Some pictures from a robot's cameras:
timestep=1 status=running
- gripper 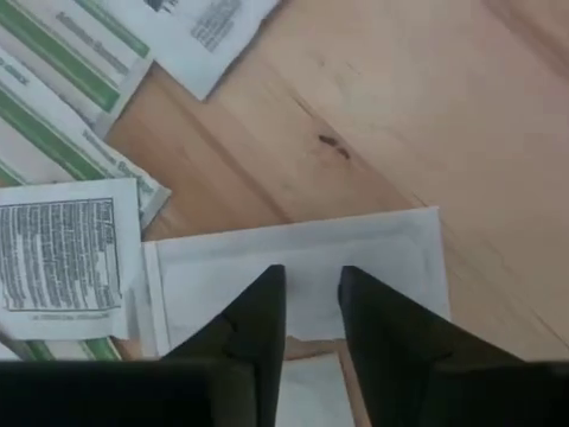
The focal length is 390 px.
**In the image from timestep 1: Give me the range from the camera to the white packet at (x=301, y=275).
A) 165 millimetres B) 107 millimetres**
B)

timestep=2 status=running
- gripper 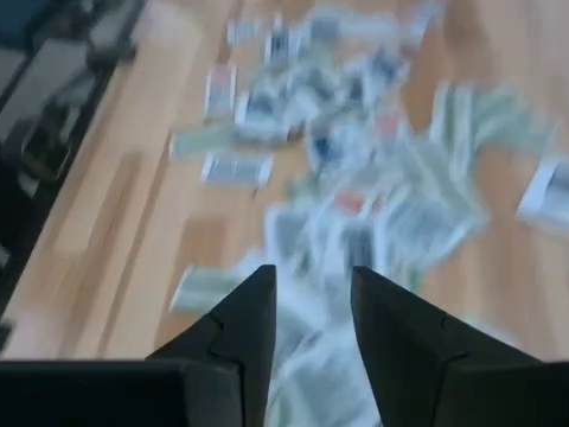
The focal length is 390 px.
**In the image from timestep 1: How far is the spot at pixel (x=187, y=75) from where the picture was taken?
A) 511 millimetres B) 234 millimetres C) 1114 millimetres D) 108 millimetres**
D)

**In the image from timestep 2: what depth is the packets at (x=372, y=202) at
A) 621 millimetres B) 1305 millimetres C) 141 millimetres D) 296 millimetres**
D)

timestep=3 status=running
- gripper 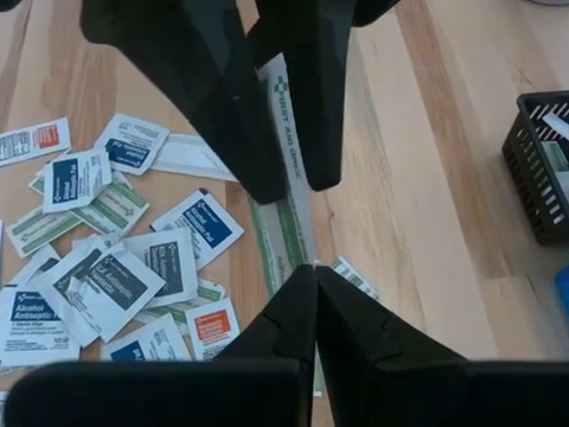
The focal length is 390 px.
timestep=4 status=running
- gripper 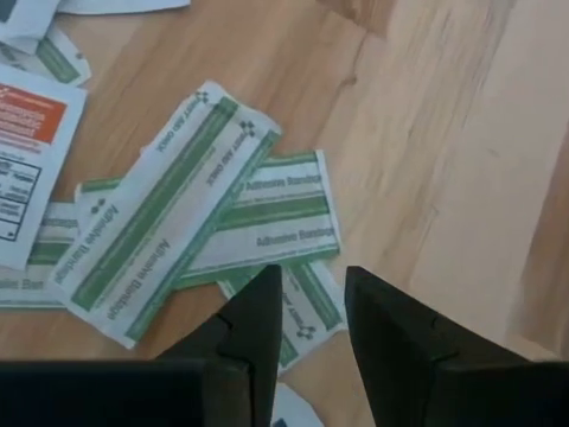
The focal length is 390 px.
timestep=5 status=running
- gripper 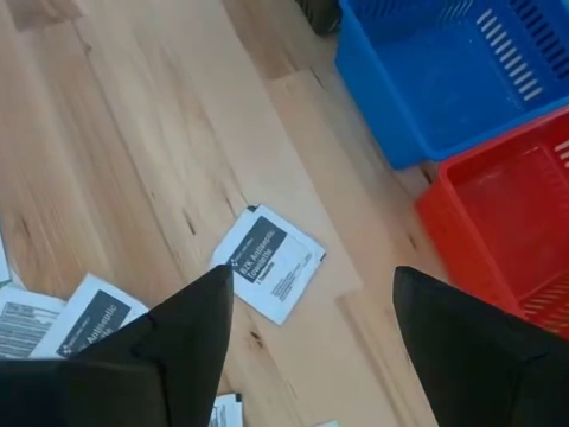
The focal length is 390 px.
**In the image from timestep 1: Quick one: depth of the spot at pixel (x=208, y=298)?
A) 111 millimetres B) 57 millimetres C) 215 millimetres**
A)

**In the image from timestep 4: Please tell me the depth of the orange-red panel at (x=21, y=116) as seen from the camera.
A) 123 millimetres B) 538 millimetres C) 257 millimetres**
A)

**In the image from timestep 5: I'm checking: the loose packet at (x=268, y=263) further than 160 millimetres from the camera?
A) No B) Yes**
B)

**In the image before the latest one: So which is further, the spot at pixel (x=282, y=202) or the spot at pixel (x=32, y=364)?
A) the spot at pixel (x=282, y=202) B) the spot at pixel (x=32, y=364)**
A)

